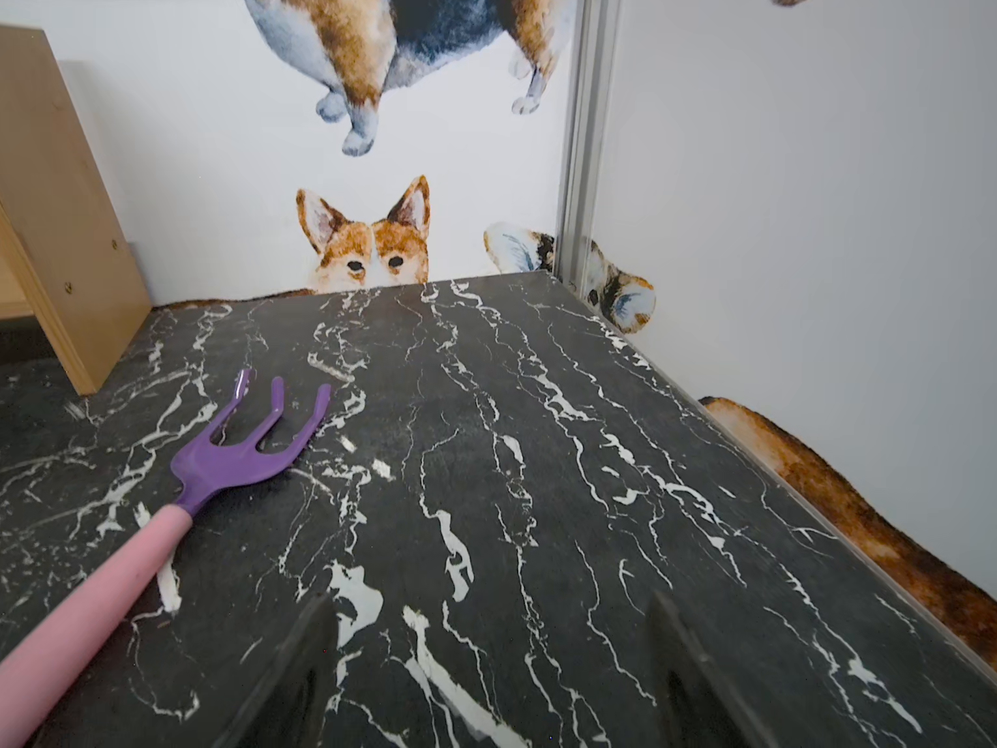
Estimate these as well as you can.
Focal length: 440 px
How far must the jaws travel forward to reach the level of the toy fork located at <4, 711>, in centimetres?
2.4 centimetres

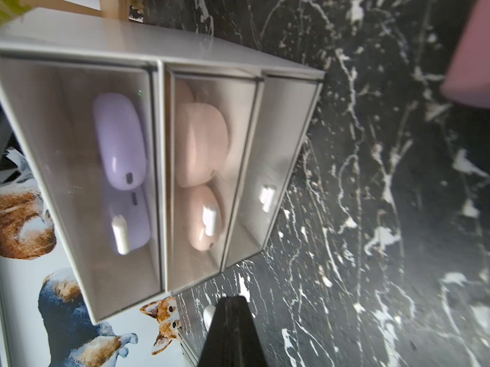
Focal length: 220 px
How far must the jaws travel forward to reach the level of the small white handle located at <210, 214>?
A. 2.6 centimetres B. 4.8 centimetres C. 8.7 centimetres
B

